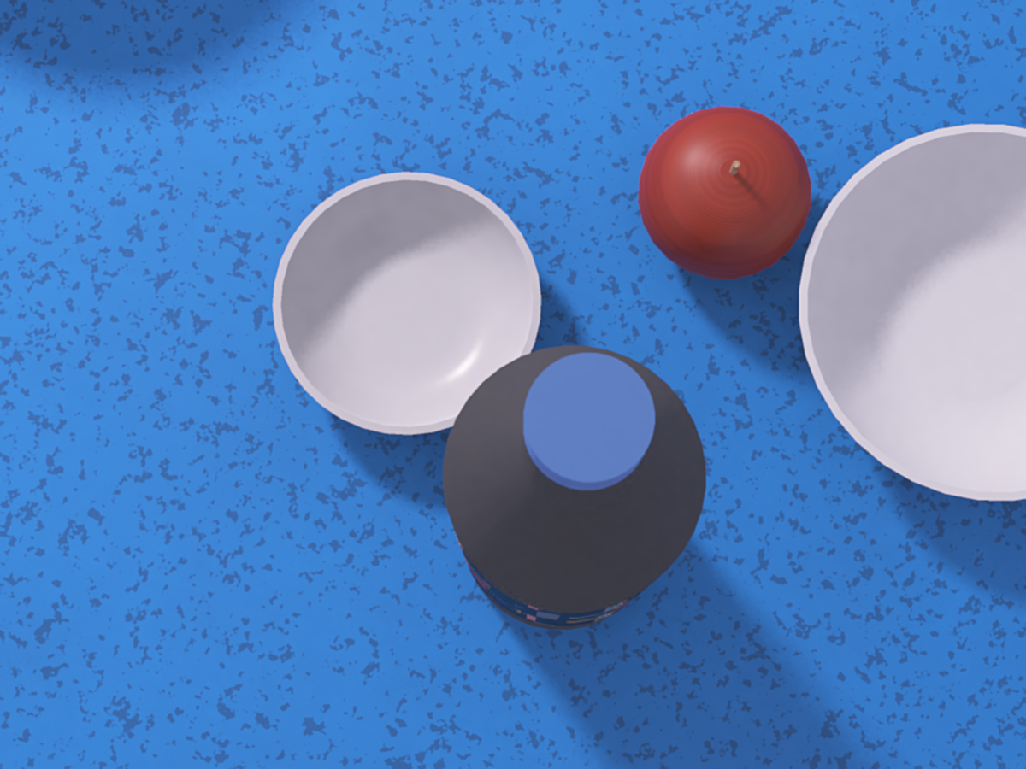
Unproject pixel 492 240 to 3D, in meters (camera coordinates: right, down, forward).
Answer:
(-0.008, -0.056, 0.736)

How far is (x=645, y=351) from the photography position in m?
0.743

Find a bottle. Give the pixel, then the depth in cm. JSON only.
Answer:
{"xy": [572, 484], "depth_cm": 44.0}

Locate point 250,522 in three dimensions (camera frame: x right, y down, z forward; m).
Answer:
(-0.101, 0.053, 0.733)

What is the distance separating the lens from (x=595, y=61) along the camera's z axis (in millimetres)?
763

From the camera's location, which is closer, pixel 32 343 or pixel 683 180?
pixel 683 180

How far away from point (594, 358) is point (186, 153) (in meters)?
0.363

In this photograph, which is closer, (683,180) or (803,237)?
(683,180)

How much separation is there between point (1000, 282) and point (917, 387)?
5.4 centimetres

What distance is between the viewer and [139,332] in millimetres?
745

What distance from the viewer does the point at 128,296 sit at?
74.8 cm

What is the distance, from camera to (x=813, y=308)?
71.4 cm

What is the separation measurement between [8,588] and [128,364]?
0.318ft

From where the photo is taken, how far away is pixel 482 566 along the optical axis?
1.782 feet

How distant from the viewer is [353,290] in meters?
0.744

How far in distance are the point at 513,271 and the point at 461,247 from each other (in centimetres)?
2.5

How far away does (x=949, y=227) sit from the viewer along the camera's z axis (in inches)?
29.34
